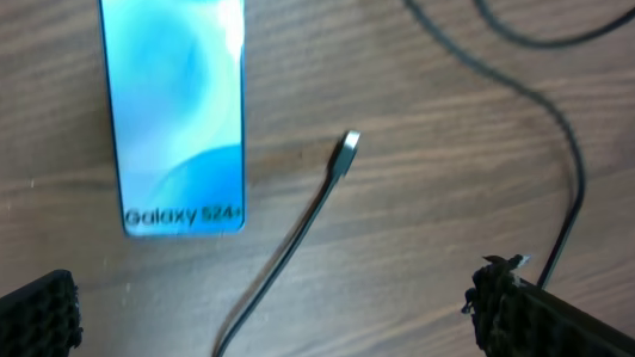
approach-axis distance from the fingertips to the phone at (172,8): 14.7 centimeters
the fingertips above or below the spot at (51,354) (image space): above
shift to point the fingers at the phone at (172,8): left: 4.8 centimeters and up: 5.1 centimeters
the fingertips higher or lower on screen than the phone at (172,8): lower
